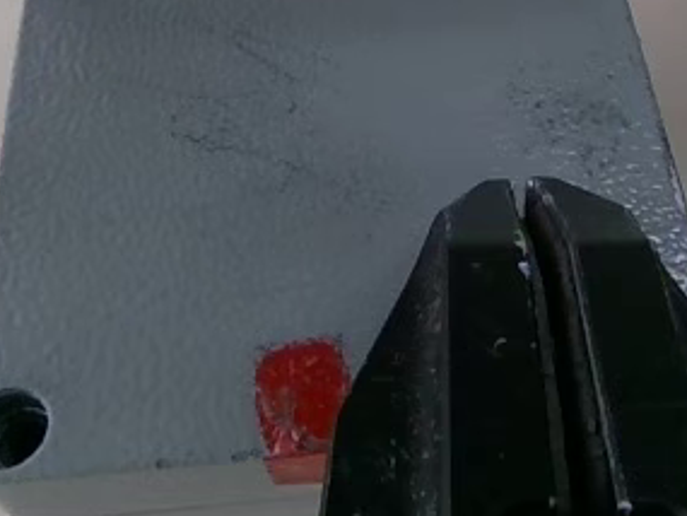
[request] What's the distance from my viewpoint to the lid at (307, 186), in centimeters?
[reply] Approximately 10.6 cm.
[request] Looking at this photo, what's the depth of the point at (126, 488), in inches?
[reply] That's 3.9 in.
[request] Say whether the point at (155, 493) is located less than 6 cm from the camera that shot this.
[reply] no
